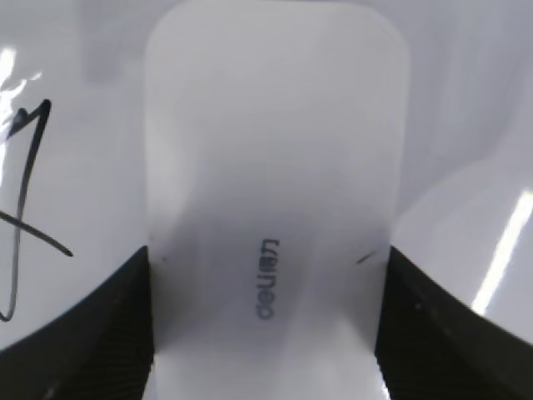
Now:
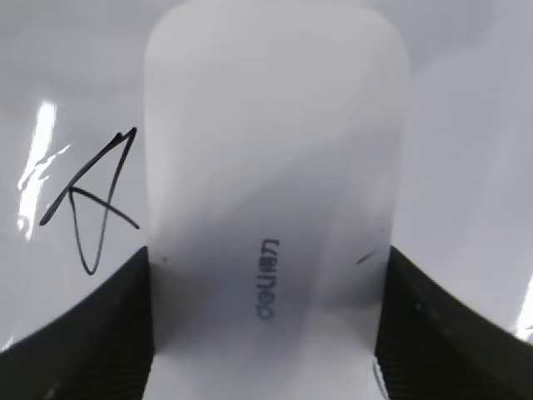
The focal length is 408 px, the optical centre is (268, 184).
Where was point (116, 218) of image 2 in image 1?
[33, 241]
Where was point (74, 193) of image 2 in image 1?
out of view
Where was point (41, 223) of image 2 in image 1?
out of view
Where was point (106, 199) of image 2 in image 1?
[15, 213]
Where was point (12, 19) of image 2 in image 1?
out of view
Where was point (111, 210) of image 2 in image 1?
[24, 229]
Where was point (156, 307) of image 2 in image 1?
on the gripper
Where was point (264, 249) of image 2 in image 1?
moved
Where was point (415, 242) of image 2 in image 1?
[480, 261]
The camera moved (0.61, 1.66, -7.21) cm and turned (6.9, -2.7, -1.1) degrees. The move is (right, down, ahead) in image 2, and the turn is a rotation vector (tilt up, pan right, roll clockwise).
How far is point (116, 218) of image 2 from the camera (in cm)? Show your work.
Match in image 1: (33, 241)
Lens distortion: small
Without the rotation = (33, 241) rotated by (-6.9, 2.7, 1.1) degrees = (51, 286)
Shift in y = 286 − 218 = 68 px
Pixels from centre = 286 − 184 = 102 px
Depth = (focal length × move down − pixels from centre × move ahead) / shift = (408 × 1.66 − 102 × (-7.21)) / 68 = (677.28 − (-735.42)) / 68 = 1412.7 / 68 = 20.8 cm
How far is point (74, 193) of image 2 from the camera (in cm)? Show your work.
Match in image 1: out of view, so can't triangulate
Depth by eye ≈ 20.5 cm
